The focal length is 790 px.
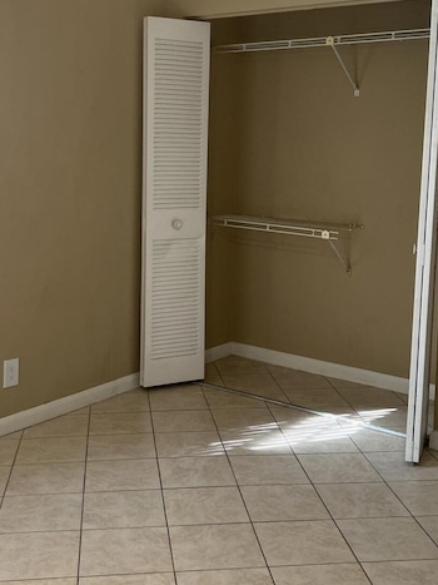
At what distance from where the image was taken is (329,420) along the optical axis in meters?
3.94

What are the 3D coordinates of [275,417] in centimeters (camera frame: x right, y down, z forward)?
(28, 61, 395)

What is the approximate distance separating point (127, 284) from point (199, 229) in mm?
496

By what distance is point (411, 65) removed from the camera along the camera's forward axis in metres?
4.11

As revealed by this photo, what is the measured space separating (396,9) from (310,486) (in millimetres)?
2516

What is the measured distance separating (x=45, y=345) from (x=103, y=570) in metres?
1.44

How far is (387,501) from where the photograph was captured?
10.1 ft

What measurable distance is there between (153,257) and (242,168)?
1.05 metres

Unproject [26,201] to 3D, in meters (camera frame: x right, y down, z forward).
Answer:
(-0.87, -0.41, 3.53)

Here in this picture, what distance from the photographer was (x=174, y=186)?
162 inches

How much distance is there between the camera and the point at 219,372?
4649 millimetres

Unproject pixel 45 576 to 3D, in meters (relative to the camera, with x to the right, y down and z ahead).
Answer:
(-0.53, 0.87, 2.49)

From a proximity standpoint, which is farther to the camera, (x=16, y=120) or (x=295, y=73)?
(x=295, y=73)

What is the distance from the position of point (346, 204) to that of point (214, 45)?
1.18 meters

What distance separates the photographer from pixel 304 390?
439cm

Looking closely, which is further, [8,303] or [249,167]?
[249,167]

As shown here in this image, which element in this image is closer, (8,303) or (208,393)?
(8,303)

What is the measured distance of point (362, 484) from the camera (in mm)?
3230

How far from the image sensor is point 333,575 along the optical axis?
2566mm

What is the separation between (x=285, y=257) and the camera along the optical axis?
476cm

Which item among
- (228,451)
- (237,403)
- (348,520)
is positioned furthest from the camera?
(237,403)

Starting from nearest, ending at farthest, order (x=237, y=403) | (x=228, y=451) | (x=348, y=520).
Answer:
(x=348, y=520) < (x=228, y=451) < (x=237, y=403)

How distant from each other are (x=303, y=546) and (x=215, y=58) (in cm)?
288
